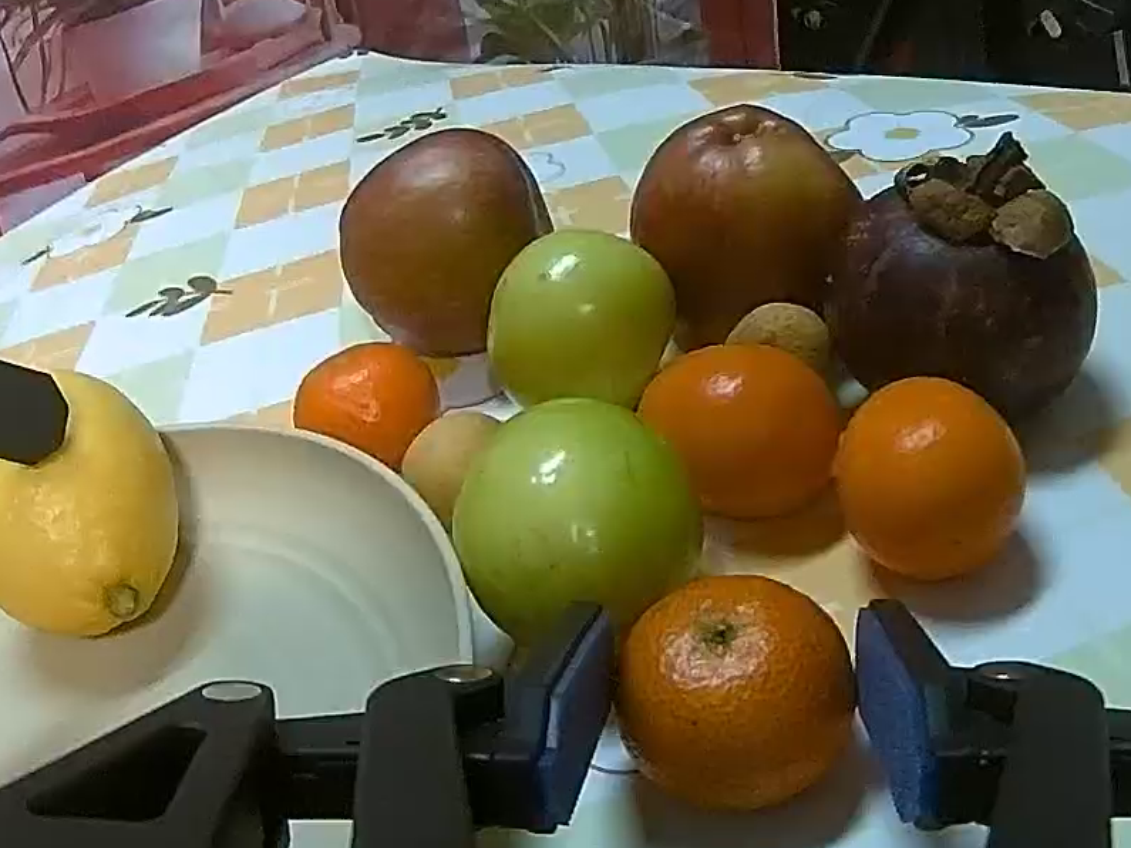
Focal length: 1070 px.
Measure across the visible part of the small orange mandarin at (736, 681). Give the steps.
Real size: about 3.2 cm
Endpoints: (736, 575), (736, 813)
Apparent size = 813 - 575 = 238 px
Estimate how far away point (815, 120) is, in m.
0.42
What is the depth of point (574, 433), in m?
0.18
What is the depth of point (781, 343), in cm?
22.9
